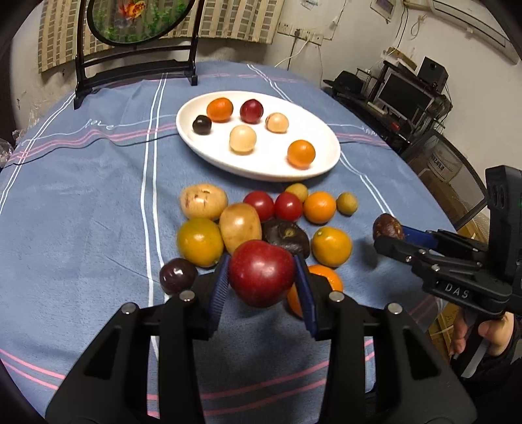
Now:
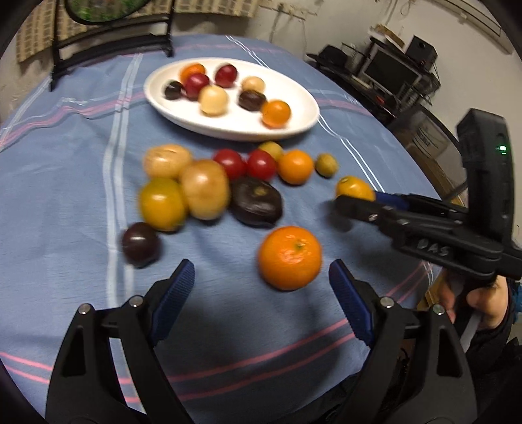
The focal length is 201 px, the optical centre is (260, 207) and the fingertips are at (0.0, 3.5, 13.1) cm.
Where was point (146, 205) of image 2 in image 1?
[186, 243]
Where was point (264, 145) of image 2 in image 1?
[291, 187]
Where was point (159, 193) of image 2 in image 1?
[199, 233]
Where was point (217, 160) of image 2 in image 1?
[250, 203]
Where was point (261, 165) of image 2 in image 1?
[289, 207]
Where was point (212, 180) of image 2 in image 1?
[249, 224]
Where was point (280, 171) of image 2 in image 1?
[306, 212]
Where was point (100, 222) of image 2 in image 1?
[136, 253]
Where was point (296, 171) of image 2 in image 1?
[321, 212]
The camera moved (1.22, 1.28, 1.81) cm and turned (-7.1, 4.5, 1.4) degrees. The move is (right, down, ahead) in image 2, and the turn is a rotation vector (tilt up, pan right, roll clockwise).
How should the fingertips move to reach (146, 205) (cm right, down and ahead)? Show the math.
Match in image 1: (186, 243)
Lens distortion: too large to triangulate
Depth by eye ≈ 11.9 cm
Right of the camera ≈ -7.6 cm
Down from the camera ≈ -0.1 cm
Offset = (right, down, depth) - fingertips = (-7.6, -0.1, 11.9) - (0.0, 3.5, 13.1) = (-7.6, -3.6, -1.2) cm
Between the fingers? no
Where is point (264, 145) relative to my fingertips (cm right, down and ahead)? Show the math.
Match in image 1: (291, 187)
Lens distortion: too large to triangulate
Depth by eye ≈ 20.1 cm
Right of the camera = (x - centre x) · depth / focal length = (264 - 260) · 20.1 / 201 = 0.4 cm
Down from the camera = (y - centre y) · depth / focal length = (145 - 207) · 20.1 / 201 = -6.2 cm
Offset = (right, down, depth) - fingertips = (0.4, -6.2, 20.1) - (0.0, 3.5, 13.1) = (0.4, -9.7, 7.0) cm
Between the fingers? no
